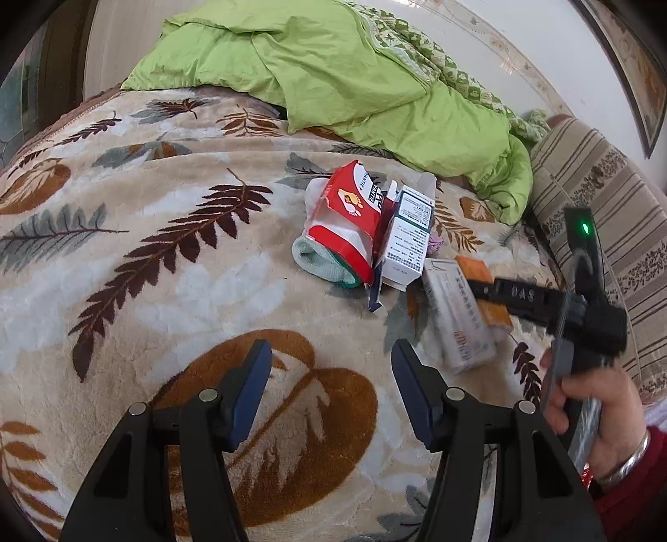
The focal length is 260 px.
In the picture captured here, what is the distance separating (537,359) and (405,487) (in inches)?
10.16

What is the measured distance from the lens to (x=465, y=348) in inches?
7.70

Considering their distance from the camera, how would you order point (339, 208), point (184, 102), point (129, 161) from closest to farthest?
1. point (339, 208)
2. point (129, 161)
3. point (184, 102)

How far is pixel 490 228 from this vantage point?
448 mm

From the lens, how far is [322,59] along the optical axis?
34.2cm

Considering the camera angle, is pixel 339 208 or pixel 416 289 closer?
pixel 339 208

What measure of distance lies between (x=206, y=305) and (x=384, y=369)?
129mm

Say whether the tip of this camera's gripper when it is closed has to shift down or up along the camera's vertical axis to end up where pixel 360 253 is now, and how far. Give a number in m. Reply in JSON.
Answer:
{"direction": "up", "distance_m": 0.052}

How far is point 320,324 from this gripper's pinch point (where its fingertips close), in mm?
49

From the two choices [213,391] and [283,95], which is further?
[283,95]

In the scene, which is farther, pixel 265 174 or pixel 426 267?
pixel 265 174

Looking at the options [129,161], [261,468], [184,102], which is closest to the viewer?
[261,468]

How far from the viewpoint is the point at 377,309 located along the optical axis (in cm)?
19.2

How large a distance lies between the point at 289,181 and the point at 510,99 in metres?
1.04

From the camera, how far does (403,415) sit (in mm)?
150

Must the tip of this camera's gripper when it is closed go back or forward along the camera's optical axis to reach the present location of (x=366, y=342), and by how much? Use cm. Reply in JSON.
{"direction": "forward", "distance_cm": 5.3}

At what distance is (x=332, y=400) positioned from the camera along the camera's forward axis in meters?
0.14

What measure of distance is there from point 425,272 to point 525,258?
396 mm

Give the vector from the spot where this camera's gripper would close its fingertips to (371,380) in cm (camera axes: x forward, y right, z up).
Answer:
(3.2, 2.7, -3.4)

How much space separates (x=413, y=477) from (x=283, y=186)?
0.951 ft

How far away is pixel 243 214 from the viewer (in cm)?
21.6

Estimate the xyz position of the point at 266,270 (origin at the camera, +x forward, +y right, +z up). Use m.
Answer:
(0.190, -0.050, 0.006)

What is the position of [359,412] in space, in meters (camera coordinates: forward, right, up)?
(0.144, 0.017, -0.084)

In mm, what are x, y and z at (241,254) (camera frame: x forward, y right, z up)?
(190, -70, 18)

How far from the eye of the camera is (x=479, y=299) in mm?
231

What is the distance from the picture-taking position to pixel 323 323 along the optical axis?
180mm

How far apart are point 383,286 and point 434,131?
46.4cm
